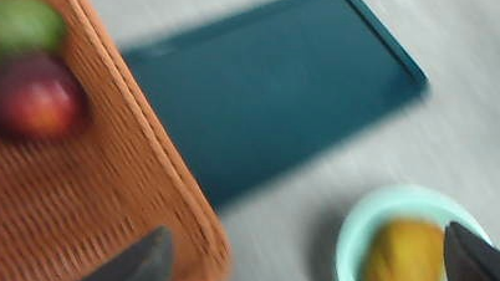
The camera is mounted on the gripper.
The depth of the green fruit seen at [4, 30] is 38.2 cm.
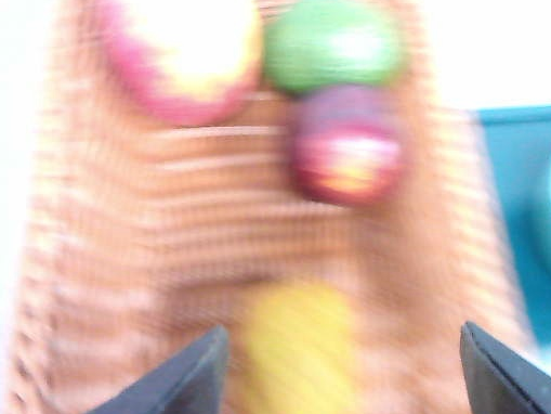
The depth of the green fruit is 25.9 cm.
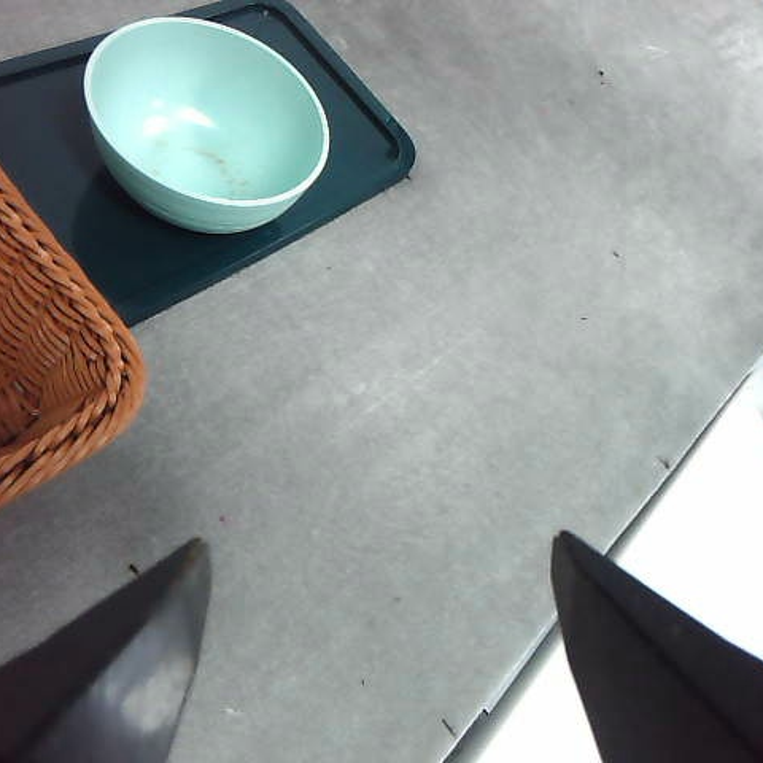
The depth of the bowl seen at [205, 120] is 42.3 cm.
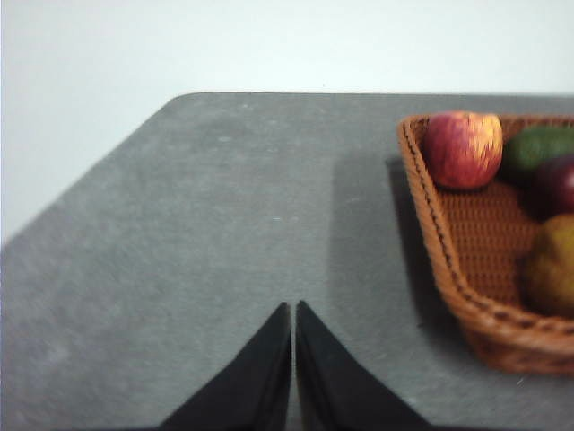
The depth of the basket seen at [465, 297] is 20.8 cm.
